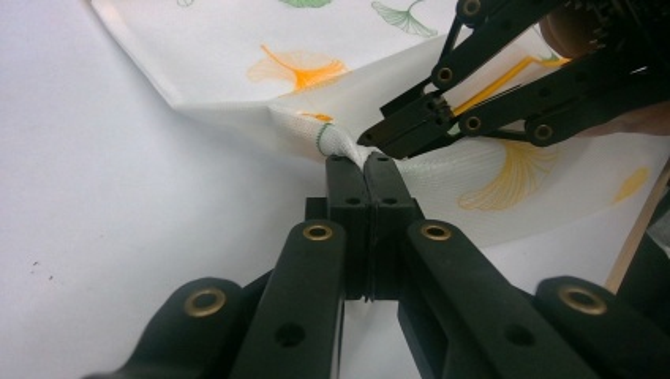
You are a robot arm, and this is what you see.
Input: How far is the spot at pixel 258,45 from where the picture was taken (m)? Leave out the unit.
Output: 0.21
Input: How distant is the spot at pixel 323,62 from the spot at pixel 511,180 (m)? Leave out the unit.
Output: 0.13
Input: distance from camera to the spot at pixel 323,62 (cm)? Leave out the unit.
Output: 22
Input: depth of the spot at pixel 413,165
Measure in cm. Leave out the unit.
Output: 13
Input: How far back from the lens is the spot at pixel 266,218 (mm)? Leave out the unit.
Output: 145
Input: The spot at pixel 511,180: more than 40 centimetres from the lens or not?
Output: Nope
